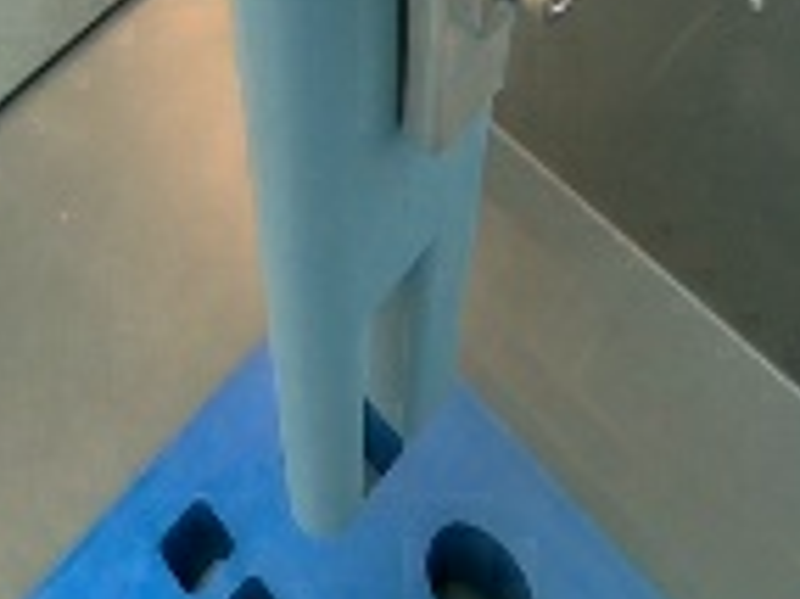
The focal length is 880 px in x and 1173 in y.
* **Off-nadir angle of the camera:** 32°
